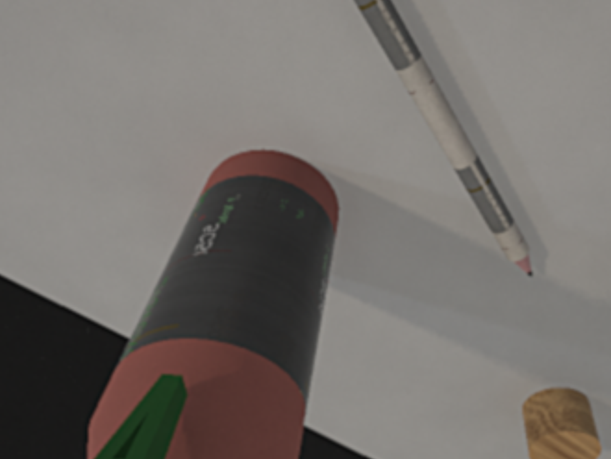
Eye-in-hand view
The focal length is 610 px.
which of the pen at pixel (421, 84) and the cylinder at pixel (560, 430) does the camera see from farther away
It's the cylinder.
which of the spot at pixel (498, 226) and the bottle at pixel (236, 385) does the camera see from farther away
It's the spot at pixel (498, 226).
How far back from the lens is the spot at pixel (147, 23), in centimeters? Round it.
The spot at pixel (147, 23) sits about 18 cm away.
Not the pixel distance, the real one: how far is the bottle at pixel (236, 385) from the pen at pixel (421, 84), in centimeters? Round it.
The distance is about 10 cm.
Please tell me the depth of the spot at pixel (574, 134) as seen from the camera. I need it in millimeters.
182 mm or so.
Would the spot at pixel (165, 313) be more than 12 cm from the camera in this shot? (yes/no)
Yes
